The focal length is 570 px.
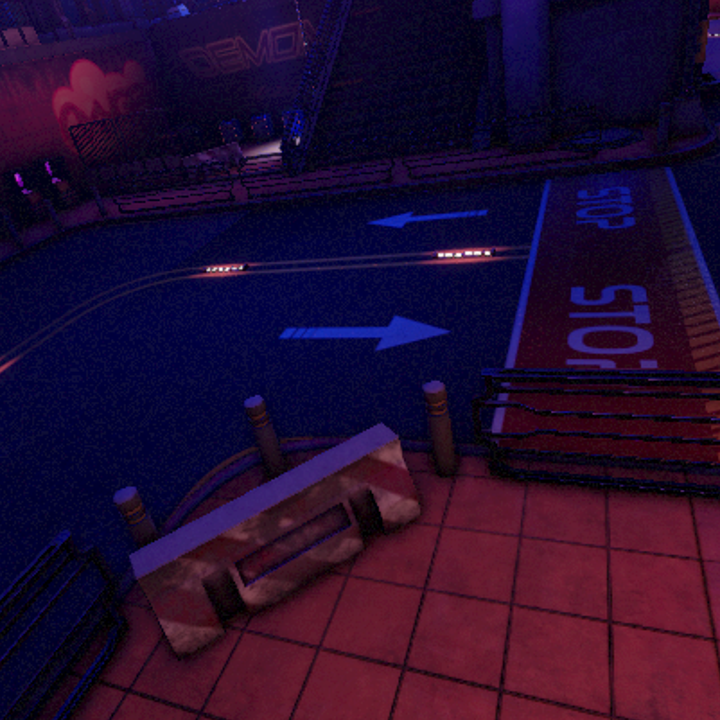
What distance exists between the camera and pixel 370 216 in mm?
14919

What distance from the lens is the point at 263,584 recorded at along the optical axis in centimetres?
482

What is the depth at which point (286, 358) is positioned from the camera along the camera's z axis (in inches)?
362

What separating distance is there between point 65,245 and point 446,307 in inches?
584

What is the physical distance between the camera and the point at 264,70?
1114 inches

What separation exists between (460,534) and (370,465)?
1.04m

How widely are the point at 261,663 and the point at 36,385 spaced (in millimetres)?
7737

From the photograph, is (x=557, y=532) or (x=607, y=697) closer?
(x=607, y=697)

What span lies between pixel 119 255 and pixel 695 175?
1473 cm

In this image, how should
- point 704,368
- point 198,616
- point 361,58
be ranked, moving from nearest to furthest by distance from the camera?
point 198,616
point 704,368
point 361,58

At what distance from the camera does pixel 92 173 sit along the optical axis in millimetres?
24474

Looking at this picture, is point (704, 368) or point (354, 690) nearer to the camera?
point (354, 690)

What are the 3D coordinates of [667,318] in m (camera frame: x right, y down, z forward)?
(4.22, -0.57, 8.15)

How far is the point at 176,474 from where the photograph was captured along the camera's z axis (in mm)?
7104

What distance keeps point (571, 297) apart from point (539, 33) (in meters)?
9.91

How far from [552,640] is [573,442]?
253cm

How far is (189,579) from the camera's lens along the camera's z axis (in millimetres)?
4577

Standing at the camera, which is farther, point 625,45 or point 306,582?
point 625,45

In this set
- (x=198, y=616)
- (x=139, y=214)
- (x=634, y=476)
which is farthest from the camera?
(x=139, y=214)

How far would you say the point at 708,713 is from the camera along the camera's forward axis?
3.73 m

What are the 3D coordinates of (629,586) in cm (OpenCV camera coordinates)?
(209, 177, 458)

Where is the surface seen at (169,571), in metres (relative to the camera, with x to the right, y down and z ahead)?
(-1.51, 1.68, 4.46)

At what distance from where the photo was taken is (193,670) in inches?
180
